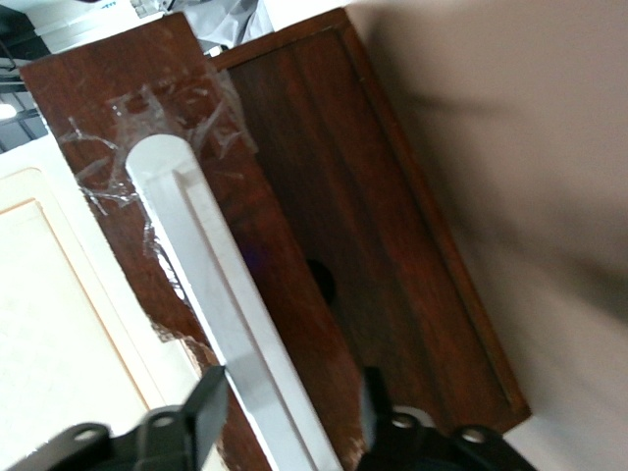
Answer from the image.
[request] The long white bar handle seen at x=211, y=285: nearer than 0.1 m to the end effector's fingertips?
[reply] yes
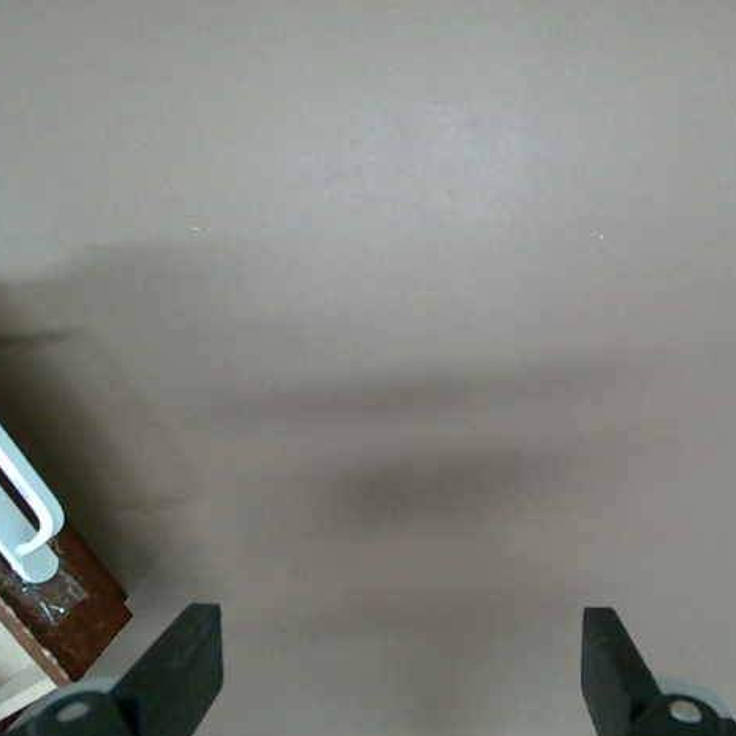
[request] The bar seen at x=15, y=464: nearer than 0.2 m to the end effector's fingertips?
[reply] no
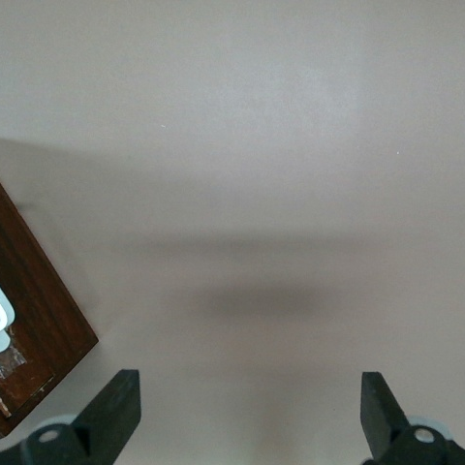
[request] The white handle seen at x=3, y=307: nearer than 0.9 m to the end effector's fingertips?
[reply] yes
